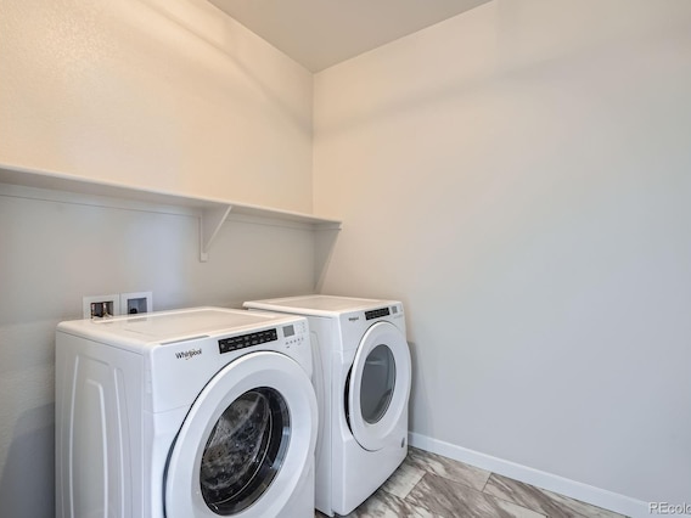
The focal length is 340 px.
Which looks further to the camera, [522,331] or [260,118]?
[260,118]

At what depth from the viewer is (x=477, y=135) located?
186 cm

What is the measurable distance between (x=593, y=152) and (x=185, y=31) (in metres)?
2.06

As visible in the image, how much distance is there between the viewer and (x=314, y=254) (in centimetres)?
255

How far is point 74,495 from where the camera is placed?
110 centimetres

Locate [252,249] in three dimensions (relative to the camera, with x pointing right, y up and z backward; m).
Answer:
(-0.57, 0.06, -2.05)

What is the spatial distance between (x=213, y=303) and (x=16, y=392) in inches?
32.3

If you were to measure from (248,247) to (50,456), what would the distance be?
49.1 inches

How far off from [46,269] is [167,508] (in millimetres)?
997

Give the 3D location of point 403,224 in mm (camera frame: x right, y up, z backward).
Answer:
(356, 216, -2108)

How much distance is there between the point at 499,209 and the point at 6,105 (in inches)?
83.5

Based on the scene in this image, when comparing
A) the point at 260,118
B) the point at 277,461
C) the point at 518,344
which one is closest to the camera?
the point at 277,461

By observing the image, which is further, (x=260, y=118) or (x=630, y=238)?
(x=260, y=118)

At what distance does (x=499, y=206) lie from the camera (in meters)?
1.80

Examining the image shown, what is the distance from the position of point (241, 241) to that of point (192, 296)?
43 cm

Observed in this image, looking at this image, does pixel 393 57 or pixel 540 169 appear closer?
pixel 540 169

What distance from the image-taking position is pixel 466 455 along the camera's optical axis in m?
1.88

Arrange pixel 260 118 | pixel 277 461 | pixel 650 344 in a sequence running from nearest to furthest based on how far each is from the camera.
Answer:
pixel 277 461, pixel 650 344, pixel 260 118

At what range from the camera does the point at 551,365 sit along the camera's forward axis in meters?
1.67

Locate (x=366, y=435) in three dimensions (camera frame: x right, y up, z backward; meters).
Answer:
(0.09, -0.80, -1.53)

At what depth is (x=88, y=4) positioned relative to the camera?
1349 millimetres

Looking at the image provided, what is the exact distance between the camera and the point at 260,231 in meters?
2.11

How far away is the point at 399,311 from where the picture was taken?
1.85m
